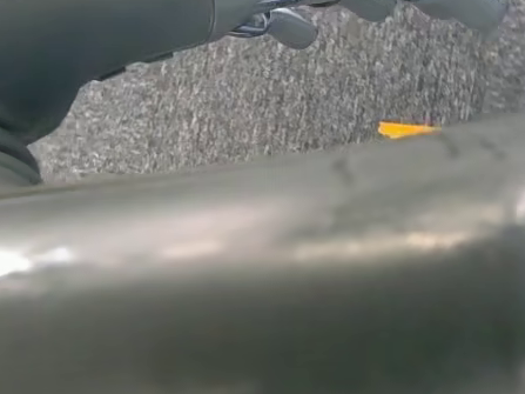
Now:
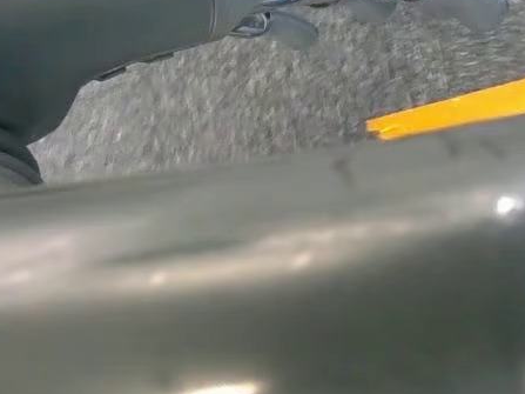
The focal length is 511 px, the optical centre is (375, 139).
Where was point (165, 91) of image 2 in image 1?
[109, 161]
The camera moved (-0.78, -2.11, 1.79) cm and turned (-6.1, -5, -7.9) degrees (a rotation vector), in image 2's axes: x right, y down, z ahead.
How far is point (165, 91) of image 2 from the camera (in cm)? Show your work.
In image 1: (109, 161)
Lens distortion: small
Corrected for the turn = (109, 161) rotated by (6.1, 5, 7.9) degrees = (165, 74)
Disparity in y = 74 - 91 = -17 px
Pixels from centre = 74 - 139 = -65 px
Depth = (focal length * move down - pixels from centre * move ahead) / disparity = (511 * (-2.11) - (-65) * 1.79) / (-17) = (-1078.21 - (-116.35)) / (-17) = -961.86 / (-17) = 56.6 cm
